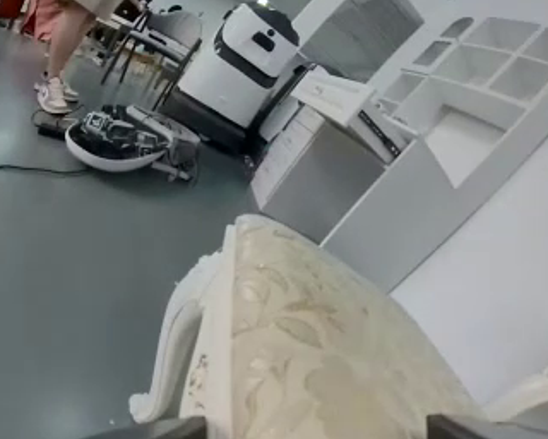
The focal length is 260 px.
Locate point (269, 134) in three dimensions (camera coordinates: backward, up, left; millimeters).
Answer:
(-2135, 683, 43)

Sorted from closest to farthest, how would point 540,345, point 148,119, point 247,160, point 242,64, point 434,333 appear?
point 540,345
point 434,333
point 148,119
point 242,64
point 247,160

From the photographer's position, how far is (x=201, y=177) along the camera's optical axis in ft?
4.66

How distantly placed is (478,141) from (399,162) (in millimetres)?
832

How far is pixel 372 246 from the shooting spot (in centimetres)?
102.0

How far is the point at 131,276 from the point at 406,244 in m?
1.05

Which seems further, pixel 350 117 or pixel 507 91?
pixel 507 91

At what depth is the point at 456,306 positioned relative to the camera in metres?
0.91

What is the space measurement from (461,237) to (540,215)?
0.38 m

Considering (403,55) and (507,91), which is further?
(403,55)

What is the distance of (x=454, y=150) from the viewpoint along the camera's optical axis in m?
1.31

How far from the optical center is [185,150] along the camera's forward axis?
50.76 inches

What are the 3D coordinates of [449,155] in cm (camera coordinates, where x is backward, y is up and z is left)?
(-133.1, 43.0, -99.6)

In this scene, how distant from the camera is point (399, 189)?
88.8 centimetres

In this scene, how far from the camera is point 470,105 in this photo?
1196mm

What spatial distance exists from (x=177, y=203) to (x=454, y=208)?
1.18 metres

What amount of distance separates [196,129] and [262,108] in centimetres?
60.4

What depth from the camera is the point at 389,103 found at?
1.53m

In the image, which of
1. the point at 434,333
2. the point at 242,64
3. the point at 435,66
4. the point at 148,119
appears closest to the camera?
the point at 434,333

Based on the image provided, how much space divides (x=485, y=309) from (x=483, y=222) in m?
0.43

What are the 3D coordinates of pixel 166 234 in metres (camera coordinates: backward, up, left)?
(-0.855, -0.038, 0.353)

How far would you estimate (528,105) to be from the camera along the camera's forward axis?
79.2cm

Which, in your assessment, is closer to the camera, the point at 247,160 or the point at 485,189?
the point at 485,189
